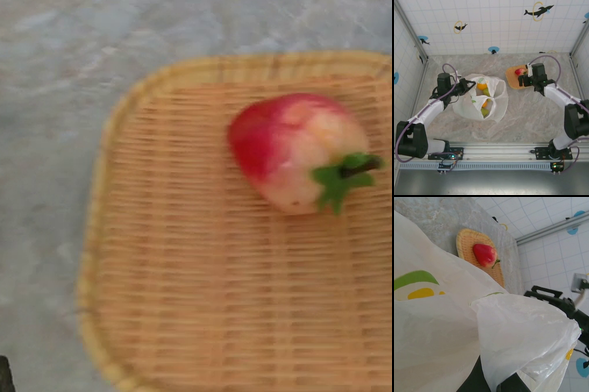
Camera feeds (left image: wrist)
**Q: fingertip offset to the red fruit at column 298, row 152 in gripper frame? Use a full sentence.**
To bring the fingertips to the red fruit at column 298, row 152, the gripper must move 2.9 cm right, 0.7 cm up and 12.9 cm forward.

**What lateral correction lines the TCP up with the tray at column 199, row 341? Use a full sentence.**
The arm's lateral step to align the jaws with the tray at column 199, row 341 is 1.6 cm left.

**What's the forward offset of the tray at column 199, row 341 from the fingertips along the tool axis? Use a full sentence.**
Projected onto the approach axis, the distance from the fingertips to the tray at column 199, row 341 comes to 9.6 cm.

